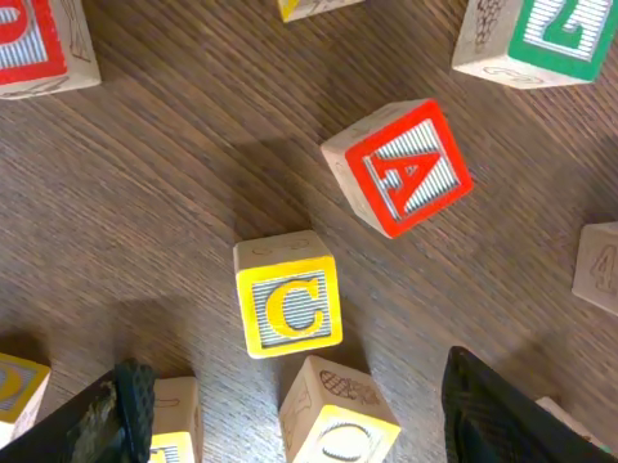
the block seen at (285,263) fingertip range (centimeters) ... 3.7
